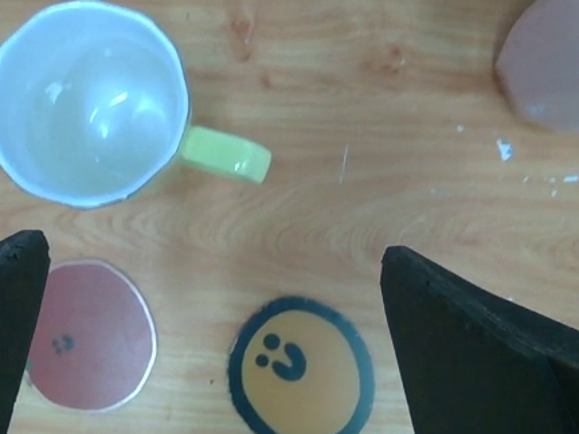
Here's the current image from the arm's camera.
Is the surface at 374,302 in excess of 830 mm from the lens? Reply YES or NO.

NO

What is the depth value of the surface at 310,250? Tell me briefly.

Around 343 mm.

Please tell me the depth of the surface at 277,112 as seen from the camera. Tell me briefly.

339 mm from the camera.

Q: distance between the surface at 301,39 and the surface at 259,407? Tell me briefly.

About 215 mm, straight-line.

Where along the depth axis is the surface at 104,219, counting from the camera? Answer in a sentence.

It's 330 mm away.

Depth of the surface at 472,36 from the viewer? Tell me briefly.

Somewhere near 350 mm.

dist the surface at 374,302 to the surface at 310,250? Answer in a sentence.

I'd say 47 mm.

